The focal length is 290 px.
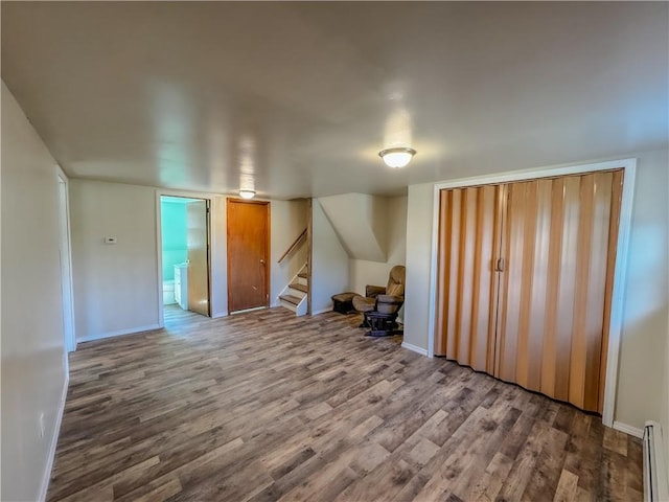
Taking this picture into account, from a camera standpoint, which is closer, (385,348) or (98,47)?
(98,47)

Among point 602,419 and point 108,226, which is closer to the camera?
point 602,419

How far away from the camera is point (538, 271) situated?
9.28ft

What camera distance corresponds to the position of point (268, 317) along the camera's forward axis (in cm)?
525

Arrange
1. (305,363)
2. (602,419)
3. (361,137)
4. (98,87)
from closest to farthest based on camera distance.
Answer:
(98,87)
(361,137)
(602,419)
(305,363)

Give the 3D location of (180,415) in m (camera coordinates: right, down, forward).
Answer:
(-1.29, 1.38, 2.46)

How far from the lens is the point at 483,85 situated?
127 cm

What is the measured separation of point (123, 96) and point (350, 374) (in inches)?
118

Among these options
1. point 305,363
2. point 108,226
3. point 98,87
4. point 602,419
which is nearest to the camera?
point 98,87

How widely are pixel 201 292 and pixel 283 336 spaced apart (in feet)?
6.84

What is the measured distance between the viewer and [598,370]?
2.52m

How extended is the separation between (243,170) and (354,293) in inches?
144

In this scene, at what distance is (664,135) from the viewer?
73.6 inches

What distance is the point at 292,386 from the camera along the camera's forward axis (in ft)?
9.63

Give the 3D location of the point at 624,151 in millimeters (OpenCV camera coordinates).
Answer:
(2186, -752, 2209)

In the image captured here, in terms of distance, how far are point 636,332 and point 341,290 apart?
14.2 ft

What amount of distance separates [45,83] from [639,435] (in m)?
4.39

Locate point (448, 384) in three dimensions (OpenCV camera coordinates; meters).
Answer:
(1.18, 1.38, 3.03)

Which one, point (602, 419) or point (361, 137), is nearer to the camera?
point (361, 137)

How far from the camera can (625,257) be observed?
2.33 meters

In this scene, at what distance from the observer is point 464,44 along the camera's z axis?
1010 mm

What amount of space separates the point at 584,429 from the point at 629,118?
7.63ft

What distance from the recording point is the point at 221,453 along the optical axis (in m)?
2.05
